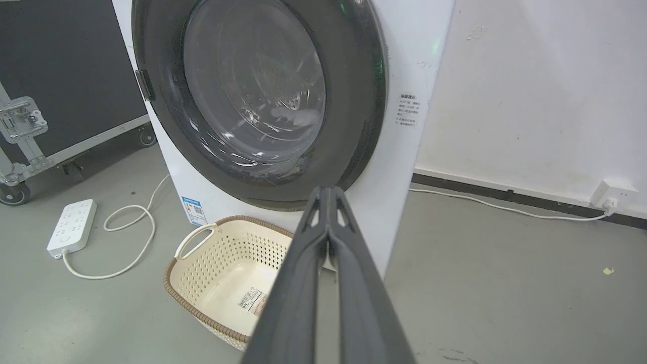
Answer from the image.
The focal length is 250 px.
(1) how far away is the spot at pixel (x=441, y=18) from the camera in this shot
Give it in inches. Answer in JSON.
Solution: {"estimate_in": 11.7}
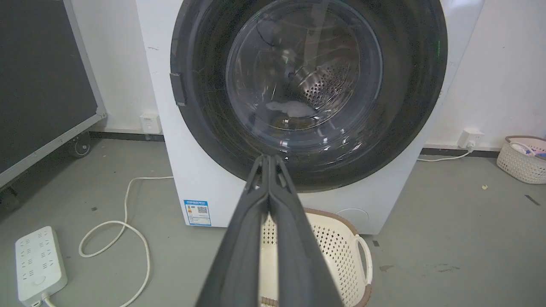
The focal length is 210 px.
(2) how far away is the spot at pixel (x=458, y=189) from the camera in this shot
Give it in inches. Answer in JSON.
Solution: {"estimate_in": 34.4}
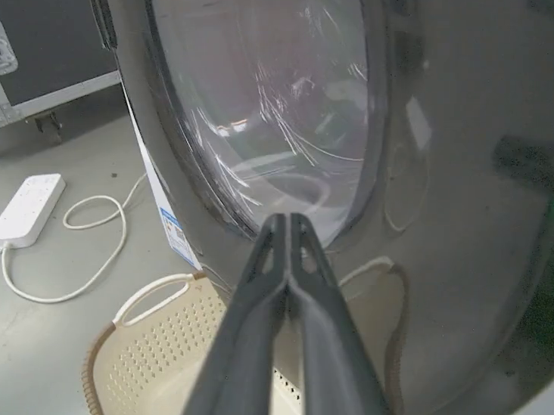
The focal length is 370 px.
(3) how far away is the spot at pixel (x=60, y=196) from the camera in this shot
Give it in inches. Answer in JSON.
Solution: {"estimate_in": 37.0}
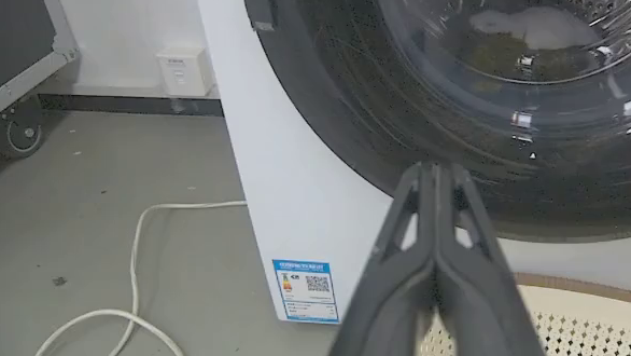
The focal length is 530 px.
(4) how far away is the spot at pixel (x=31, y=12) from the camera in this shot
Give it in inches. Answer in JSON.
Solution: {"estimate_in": 44.7}
